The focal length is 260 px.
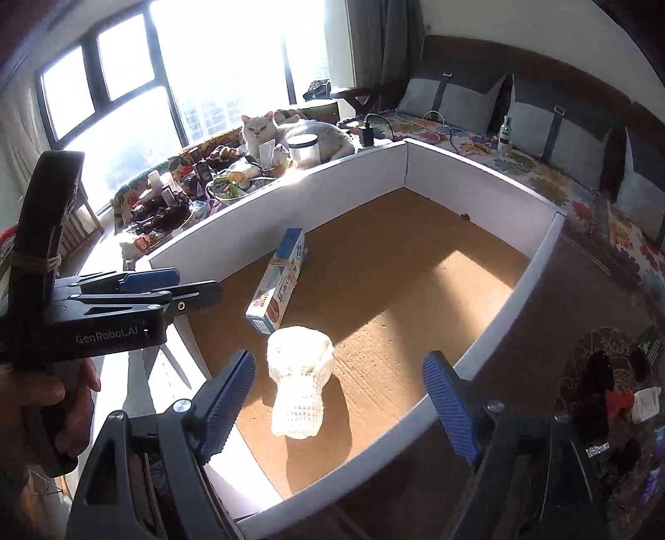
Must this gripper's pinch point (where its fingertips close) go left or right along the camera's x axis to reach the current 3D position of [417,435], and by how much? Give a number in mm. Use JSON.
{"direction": "right", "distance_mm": 42}

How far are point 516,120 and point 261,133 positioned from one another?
1123 mm

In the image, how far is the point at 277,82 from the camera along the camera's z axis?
230.7cm

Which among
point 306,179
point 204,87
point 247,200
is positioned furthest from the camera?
point 204,87

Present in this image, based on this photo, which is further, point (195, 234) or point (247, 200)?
point (247, 200)

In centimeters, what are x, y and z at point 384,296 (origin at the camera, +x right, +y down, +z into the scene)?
(5.7, 1.4, 30.3)

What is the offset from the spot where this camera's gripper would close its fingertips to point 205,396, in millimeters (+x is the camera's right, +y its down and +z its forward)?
(-48, 4, -52)

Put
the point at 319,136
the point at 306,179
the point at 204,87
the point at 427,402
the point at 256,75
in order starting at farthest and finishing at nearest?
the point at 256,75 > the point at 204,87 > the point at 319,136 > the point at 306,179 > the point at 427,402

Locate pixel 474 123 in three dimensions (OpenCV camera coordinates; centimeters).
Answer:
(68.7, -80.5, 95.7)

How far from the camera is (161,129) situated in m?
1.864

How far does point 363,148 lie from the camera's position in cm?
75.6

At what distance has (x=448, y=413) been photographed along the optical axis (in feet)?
0.267

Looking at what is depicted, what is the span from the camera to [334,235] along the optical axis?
0.386 meters

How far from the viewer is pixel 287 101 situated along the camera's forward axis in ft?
8.452

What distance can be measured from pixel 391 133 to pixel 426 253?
86.3 cm

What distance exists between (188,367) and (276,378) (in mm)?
93

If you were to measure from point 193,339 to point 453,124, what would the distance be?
1393 millimetres

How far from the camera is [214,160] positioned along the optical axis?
0.828m

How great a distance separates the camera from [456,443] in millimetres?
69

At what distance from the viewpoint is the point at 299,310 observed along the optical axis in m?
0.300

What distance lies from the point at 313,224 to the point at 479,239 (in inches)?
10.40

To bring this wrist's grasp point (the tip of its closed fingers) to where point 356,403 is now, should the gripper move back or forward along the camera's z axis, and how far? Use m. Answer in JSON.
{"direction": "forward", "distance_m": 0.094}

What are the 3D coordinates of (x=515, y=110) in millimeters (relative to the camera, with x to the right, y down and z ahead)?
(846, -826, 768)

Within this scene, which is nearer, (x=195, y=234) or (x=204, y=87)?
(x=195, y=234)

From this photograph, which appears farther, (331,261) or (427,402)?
(331,261)

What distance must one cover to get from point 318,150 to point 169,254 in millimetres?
606

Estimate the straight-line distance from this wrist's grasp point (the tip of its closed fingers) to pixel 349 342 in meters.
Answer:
0.140
